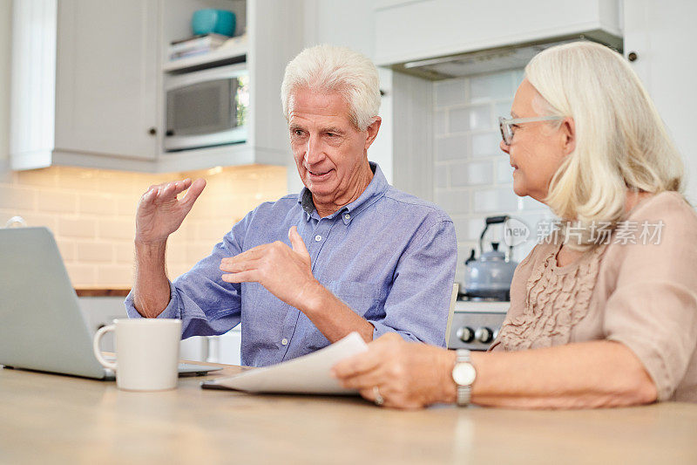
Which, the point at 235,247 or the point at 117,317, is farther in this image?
the point at 117,317

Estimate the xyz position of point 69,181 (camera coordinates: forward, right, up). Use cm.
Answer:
(408, -139, 26)

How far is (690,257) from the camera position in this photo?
112 centimetres

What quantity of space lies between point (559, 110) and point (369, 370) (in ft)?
1.83

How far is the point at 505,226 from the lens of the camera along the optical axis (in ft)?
11.0

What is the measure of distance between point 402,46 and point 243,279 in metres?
2.06

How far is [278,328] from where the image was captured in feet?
6.07

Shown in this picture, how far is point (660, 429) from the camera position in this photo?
89 centimetres

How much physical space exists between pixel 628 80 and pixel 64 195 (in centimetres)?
335

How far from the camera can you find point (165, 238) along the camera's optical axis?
1723mm

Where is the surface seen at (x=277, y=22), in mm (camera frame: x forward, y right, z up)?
(3684, -320, 945)

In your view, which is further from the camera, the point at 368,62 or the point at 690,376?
the point at 368,62

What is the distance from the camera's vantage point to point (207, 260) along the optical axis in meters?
1.99

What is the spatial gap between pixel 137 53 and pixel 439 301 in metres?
2.79

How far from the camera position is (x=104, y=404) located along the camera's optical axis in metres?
1.08

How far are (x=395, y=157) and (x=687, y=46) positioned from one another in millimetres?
1192

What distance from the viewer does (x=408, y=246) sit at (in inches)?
70.4

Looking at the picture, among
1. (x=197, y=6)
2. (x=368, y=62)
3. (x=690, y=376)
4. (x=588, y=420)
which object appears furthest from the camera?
(x=197, y=6)

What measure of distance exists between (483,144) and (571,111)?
221 centimetres

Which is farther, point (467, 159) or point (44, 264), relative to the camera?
point (467, 159)

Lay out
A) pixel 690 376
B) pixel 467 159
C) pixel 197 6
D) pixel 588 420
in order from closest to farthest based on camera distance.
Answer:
pixel 588 420 → pixel 690 376 → pixel 467 159 → pixel 197 6

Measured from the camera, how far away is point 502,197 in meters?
3.40

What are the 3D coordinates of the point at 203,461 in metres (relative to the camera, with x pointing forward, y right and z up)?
(0.74, -0.13, -0.21)
